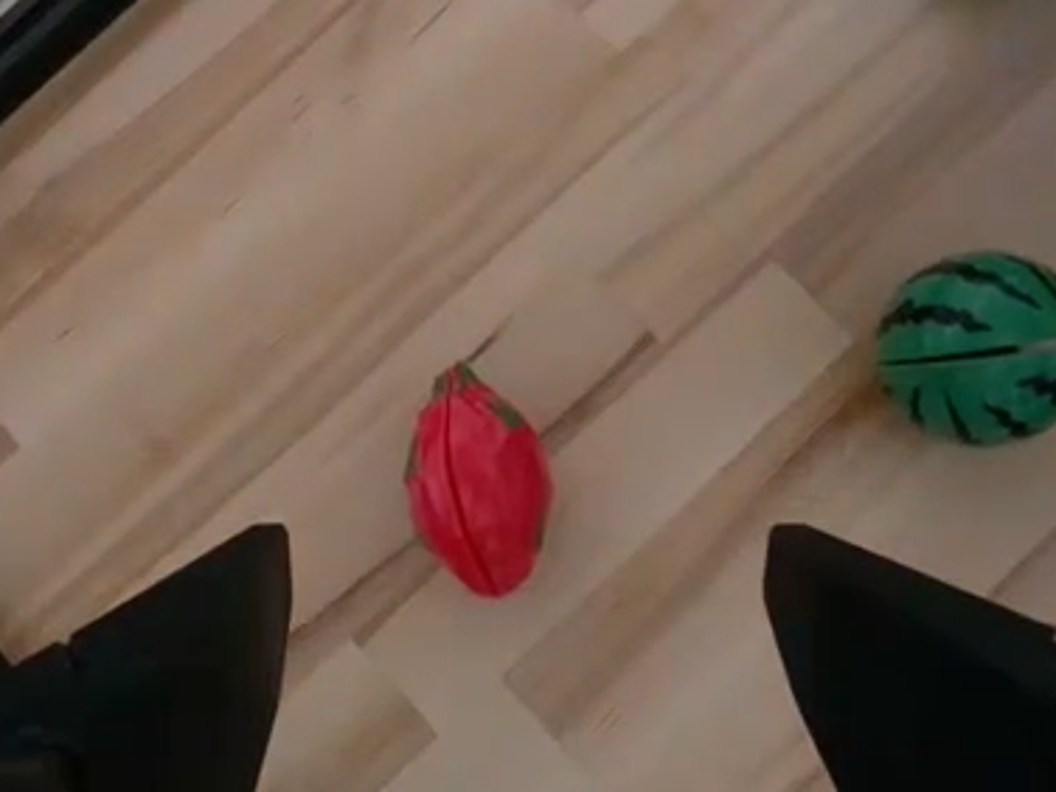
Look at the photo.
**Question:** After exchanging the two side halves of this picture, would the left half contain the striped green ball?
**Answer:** yes

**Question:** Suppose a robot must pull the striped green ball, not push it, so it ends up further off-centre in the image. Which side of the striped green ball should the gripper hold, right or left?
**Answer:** right

